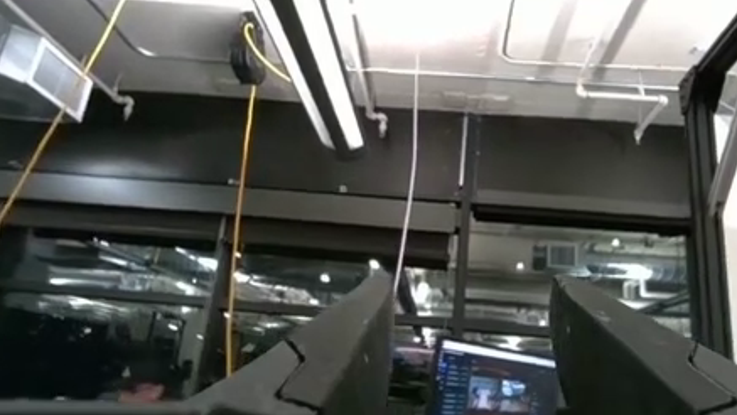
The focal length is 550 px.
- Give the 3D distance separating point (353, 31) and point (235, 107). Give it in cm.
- 118.9 cm.
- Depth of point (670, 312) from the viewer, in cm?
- 337.0 cm.
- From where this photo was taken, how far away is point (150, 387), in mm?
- 3584 mm.
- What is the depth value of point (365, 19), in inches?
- 108.5 in.
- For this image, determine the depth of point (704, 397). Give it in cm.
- 5.8 cm.
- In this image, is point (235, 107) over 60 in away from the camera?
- Yes.
